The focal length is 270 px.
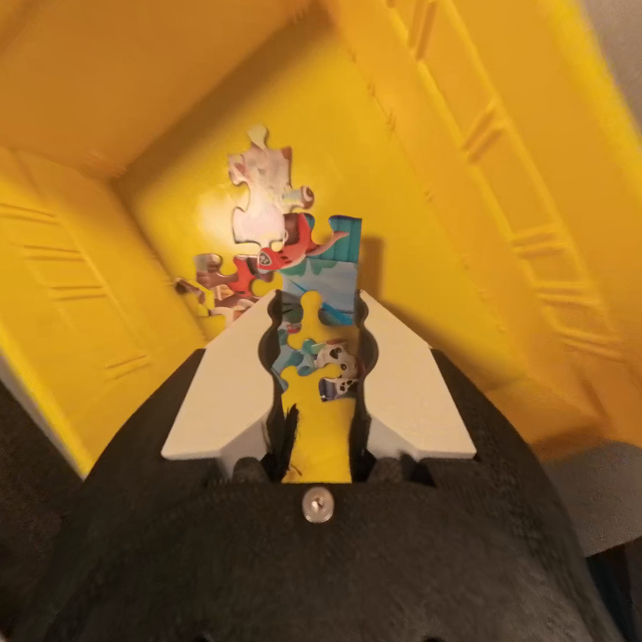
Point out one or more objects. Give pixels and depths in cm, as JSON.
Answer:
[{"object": "spotted dog", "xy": [330, 357], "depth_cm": 18.9}, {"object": "yellow bin", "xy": [451, 174], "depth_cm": 13.1}, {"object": "red dog", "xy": [326, 274], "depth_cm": 14.8}]

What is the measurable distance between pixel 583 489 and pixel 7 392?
188.4cm

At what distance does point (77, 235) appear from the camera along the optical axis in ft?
0.51

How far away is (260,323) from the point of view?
106 mm

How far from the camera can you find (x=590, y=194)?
3.05 inches

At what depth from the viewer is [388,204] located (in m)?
0.17

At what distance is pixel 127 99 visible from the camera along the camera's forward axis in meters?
0.15

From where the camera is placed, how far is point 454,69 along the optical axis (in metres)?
0.10

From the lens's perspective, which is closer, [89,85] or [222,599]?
[222,599]

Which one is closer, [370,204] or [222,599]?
[222,599]

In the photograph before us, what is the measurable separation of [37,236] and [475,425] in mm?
208

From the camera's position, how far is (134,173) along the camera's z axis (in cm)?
19.2

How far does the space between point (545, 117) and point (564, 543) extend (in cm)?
10.4

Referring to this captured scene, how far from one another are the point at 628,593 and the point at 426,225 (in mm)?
744

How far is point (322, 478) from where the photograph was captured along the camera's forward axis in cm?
19.4

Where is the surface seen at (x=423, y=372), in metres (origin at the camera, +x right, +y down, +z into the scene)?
(0.032, 0.016, 0.085)

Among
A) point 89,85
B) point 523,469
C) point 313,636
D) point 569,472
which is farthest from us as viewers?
point 569,472

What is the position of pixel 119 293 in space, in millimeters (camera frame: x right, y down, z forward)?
(-121, -17, 162)
